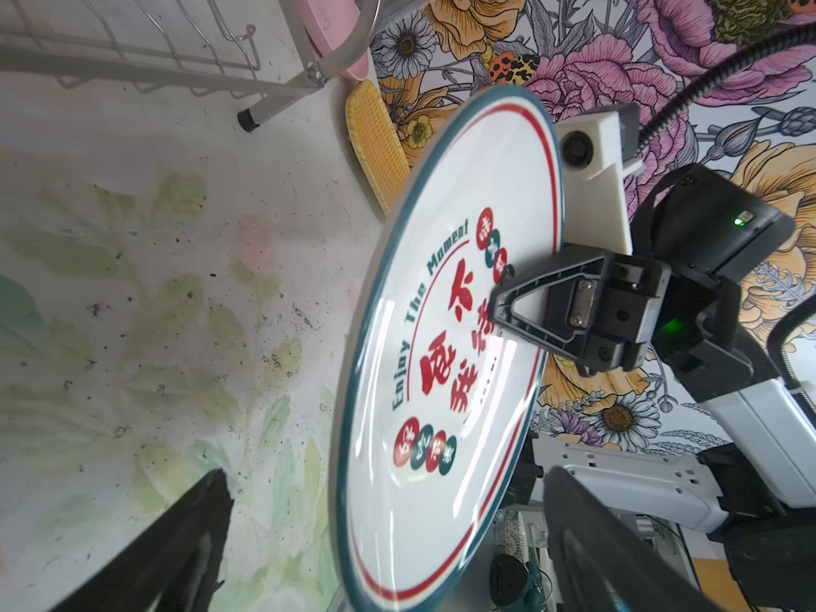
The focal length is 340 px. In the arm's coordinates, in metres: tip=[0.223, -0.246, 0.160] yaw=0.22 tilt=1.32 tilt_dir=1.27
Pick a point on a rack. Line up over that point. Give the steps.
Rack: at (79, 45)
Spot straight below the gripper: (365, 494)
Offset right in the image ≈ -0.085 m
Offset up in the image ≈ 0.206 m
Image right, in the arm's axes = (cos(yaw), sin(yaw)) = (cos(0.22), sin(0.22)) = (0.976, 0.218)
Image up, in the arm's axes = (-sin(yaw), cos(yaw)) = (-0.218, 0.976)
Move = offset right * image right + offset up * image up = -0.085 * (0.976, 0.218) + 0.206 * (-0.218, 0.976) = (-0.128, 0.183) m
Target = tip + move = (0.223, -0.246) + (-0.128, 0.183) = (0.095, -0.063) m
Distance to move = sqrt((-0.128)^2 + 0.183^2) = 0.223 m
Lined up before moving (within 0.02 m)? 0.223 >= 0.02, so no
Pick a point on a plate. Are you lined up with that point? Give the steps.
Plate: at (439, 379)
Spot straight below the gripper: (365, 494)
Offset right in the image ≈ 0.041 m
Offset up in the image ≈ 0.041 m
Image right, in the arm's axes = (cos(yaw), sin(yaw)) = (cos(0.22), sin(0.22)) = (0.976, 0.218)
Image up, in the arm's axes = (-sin(yaw), cos(yaw)) = (-0.218, 0.976)
Move = offset right * image right + offset up * image up = 0.041 * (0.976, 0.218) + 0.041 * (-0.218, 0.976) = (0.031, 0.049) m
Target = tip + move = (0.223, -0.246) + (0.031, 0.049) = (0.254, -0.197) m
Distance to move = sqrt(0.031^2 + 0.049^2) = 0.058 m
Lined up (within 0.02 m)? 0.058 >= 0.02, so no
